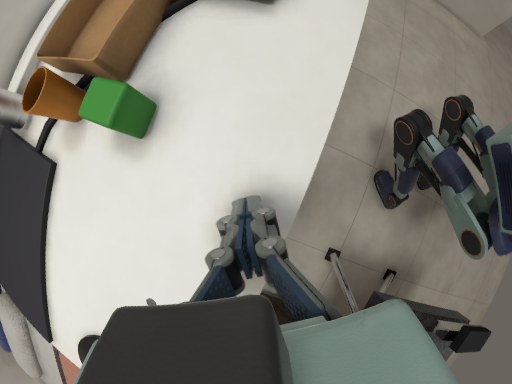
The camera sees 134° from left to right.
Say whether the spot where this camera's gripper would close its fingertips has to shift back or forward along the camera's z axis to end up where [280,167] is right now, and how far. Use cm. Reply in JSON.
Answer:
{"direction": "forward", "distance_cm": 2.2}

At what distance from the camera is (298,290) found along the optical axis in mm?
76

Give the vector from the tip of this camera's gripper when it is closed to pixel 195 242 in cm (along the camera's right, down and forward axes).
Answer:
(-5.2, 2.7, 2.9)

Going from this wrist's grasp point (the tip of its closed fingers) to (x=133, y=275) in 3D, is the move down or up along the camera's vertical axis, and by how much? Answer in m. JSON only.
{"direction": "down", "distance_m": 0.071}

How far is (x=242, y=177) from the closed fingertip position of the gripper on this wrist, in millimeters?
43

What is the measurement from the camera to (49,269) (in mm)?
215

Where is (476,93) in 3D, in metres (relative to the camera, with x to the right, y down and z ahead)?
(1.523, -0.680, 0.851)

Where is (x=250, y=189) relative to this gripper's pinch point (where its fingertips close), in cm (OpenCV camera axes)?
(0.0, -2.3, 2.4)

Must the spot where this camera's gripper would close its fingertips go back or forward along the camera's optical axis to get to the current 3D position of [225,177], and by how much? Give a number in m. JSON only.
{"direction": "forward", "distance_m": 0.025}

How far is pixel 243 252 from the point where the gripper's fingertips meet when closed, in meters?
0.06

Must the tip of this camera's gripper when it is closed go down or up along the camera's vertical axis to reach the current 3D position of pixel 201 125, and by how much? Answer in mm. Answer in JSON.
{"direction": "up", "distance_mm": 84}

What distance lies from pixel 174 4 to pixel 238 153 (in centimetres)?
20.6

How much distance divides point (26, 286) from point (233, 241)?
42.8 centimetres

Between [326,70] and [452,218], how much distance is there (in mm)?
593

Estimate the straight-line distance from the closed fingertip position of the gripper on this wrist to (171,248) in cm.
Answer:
9.1

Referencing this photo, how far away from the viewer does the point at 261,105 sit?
0.19m

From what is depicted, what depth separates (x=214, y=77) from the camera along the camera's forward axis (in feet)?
0.63

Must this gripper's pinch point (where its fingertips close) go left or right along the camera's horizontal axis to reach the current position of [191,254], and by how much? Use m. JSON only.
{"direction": "left", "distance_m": 0.057}

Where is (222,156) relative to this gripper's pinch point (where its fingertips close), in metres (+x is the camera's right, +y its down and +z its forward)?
(-0.025, -0.053, 0.025)

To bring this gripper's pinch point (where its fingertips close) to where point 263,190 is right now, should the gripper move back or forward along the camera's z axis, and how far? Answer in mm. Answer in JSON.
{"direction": "forward", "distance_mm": 24}
